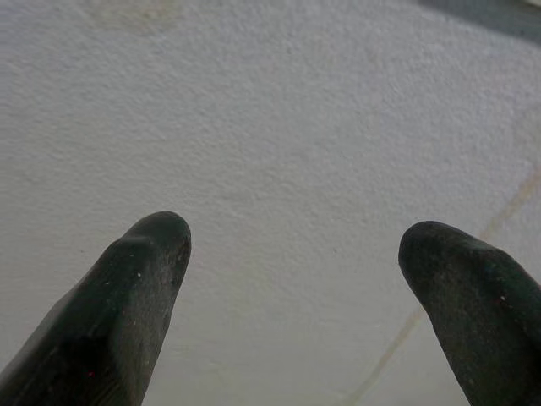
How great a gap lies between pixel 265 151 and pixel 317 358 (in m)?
0.206

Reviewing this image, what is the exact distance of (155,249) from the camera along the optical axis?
0.077 meters

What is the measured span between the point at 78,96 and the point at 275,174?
10.0cm

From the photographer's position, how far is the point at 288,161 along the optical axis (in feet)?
0.587

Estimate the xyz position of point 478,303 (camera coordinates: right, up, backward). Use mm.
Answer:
(41, -20, -69)

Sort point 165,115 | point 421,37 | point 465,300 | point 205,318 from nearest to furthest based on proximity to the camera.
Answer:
point 465,300, point 421,37, point 165,115, point 205,318

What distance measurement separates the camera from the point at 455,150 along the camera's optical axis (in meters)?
0.175

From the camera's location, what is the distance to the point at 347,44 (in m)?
0.144

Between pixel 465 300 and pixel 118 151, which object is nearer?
pixel 465 300

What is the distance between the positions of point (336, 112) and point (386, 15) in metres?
0.044

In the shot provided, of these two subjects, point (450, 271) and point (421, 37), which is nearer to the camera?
point (450, 271)

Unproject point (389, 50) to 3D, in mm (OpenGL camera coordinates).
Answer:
(49, 64, -145)

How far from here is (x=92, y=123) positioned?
164mm

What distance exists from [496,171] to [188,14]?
0.561ft

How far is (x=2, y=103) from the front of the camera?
0.518 ft

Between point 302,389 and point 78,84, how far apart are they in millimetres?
315

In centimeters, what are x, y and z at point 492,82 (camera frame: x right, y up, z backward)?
(9.9, 5.4, -15.4)

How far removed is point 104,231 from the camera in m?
0.205

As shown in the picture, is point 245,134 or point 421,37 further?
point 245,134

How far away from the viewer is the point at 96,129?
166 millimetres

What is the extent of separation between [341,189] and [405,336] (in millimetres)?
162

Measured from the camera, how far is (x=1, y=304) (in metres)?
0.244

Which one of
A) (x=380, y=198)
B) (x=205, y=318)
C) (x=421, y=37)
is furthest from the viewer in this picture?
(x=205, y=318)
